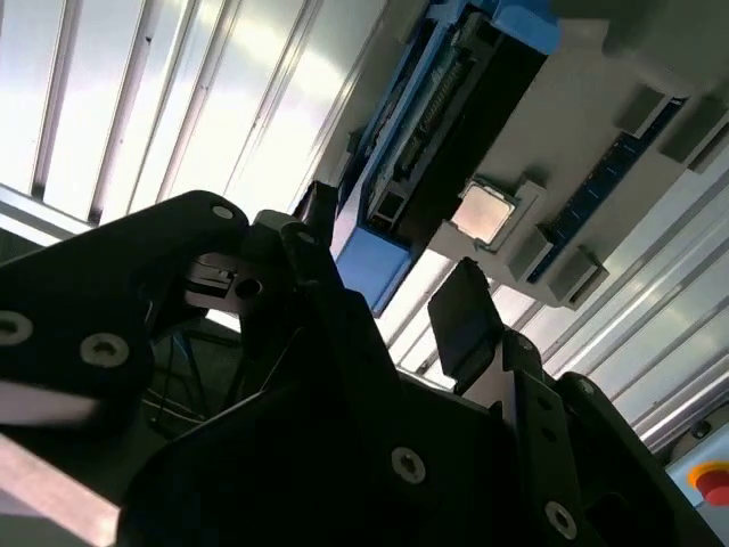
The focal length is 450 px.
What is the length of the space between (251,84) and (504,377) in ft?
0.80

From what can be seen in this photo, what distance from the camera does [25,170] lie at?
308 millimetres

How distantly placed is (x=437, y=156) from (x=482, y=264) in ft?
0.65

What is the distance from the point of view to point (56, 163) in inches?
12.01

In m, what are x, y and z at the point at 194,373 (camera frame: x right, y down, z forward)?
(-0.476, 0.288, 1.277)

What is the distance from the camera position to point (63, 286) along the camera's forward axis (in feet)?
0.22

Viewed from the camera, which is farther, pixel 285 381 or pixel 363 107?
pixel 363 107

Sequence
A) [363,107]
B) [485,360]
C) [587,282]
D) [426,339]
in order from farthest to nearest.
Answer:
[426,339]
[587,282]
[363,107]
[485,360]

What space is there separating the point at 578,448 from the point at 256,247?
86mm

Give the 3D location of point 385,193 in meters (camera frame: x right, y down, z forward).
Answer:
(0.007, -0.024, 0.142)

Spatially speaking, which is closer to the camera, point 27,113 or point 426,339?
point 27,113

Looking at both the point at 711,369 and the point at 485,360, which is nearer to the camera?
the point at 485,360

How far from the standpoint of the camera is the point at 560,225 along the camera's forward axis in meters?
0.29

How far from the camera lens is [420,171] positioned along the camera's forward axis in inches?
5.44

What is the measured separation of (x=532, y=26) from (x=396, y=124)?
0.210 ft

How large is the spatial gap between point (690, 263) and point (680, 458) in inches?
7.06

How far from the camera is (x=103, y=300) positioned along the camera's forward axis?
69 mm

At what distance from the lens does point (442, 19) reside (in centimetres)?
15.9

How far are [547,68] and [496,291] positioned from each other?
15.7 cm

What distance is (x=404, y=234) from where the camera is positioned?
14.8 centimetres

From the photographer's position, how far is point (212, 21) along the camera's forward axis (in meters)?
0.26

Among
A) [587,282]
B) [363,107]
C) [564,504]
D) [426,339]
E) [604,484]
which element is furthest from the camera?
[426,339]

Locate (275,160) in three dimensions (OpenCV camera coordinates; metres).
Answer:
(-0.058, -0.073, 0.298)
